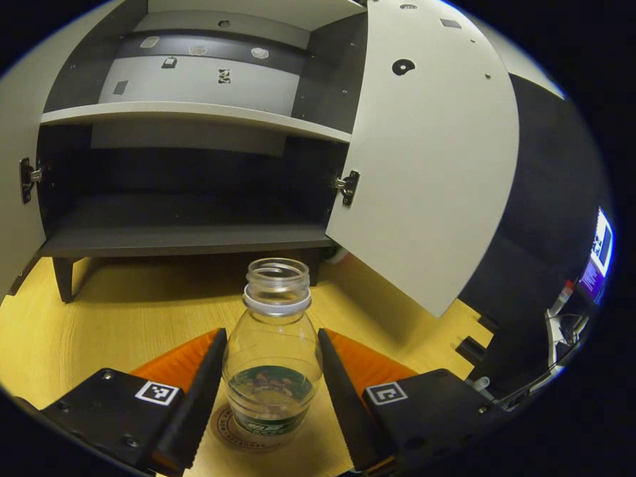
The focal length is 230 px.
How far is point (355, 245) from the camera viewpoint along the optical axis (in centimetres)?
32.2

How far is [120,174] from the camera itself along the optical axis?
1.062ft

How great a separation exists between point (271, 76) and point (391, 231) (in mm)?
506

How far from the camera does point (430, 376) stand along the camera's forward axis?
76 millimetres

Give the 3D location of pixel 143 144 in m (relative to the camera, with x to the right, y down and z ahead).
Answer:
(-0.343, -0.226, 0.324)

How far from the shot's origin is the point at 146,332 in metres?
0.21

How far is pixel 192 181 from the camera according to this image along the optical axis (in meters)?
0.43

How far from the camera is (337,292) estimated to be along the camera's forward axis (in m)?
0.42

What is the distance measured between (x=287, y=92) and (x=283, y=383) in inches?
24.97

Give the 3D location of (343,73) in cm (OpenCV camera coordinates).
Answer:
(7.5, -37.0, 34.2)

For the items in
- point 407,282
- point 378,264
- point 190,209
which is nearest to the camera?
point 407,282

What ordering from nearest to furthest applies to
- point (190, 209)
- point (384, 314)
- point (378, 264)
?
point (378, 264)
point (190, 209)
point (384, 314)

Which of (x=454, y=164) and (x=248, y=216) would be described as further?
(x=248, y=216)

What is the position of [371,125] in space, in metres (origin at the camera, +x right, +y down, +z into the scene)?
(0.086, -0.184, 0.290)

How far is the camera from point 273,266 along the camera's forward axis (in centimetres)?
13.2

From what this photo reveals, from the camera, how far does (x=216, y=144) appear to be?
41.4 cm

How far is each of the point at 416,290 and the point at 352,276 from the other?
25.0 centimetres

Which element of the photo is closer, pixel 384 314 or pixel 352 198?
pixel 352 198

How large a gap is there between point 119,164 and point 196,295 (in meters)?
0.35

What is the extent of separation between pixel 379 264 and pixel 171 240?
26.5 centimetres

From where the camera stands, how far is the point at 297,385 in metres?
0.11

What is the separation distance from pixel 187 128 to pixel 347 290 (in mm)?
500

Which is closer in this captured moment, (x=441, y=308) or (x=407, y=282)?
(x=441, y=308)
